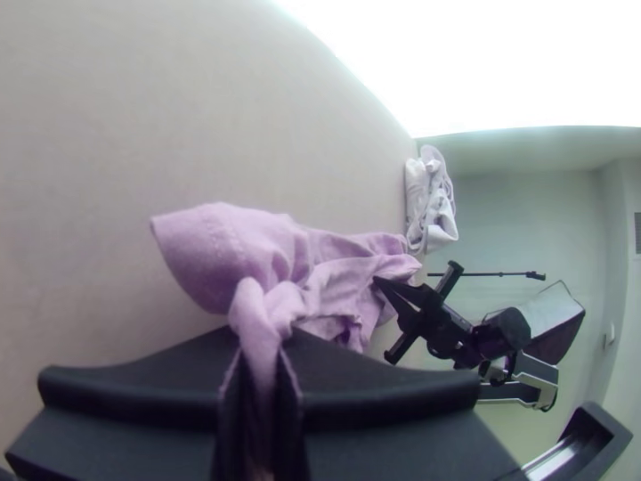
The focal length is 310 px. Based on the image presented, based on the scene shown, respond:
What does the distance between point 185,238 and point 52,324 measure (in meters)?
0.093

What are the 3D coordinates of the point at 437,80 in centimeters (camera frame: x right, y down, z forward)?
(36.2, -45.5, 76.4)

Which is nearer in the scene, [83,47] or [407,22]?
[83,47]

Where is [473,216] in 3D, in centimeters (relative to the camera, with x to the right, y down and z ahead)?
(97.0, -14.7, 176.2)

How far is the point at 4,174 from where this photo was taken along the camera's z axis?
81mm

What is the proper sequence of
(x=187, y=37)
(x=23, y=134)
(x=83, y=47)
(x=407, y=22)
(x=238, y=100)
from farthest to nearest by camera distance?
(x=407, y=22)
(x=238, y=100)
(x=187, y=37)
(x=83, y=47)
(x=23, y=134)

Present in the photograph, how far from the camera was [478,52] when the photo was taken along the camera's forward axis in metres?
0.613

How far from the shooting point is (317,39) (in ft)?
1.217

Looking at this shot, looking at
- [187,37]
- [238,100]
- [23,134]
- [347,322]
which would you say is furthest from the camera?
[347,322]

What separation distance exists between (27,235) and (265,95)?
230 mm

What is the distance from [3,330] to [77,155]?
0.098m

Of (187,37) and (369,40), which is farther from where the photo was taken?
(369,40)

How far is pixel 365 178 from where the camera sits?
464mm

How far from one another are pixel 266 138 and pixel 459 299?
5.919 feet

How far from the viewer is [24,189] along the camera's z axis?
0.092 m

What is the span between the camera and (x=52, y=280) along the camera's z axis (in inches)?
4.10

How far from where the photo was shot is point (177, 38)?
172mm

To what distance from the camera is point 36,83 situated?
0.090m

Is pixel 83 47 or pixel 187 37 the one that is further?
pixel 187 37

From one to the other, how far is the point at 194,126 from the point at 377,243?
0.322m

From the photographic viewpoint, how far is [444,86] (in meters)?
0.798

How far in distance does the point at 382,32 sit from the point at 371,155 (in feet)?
1.066

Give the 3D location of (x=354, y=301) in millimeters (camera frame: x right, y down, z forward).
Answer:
(41, 70, 352)
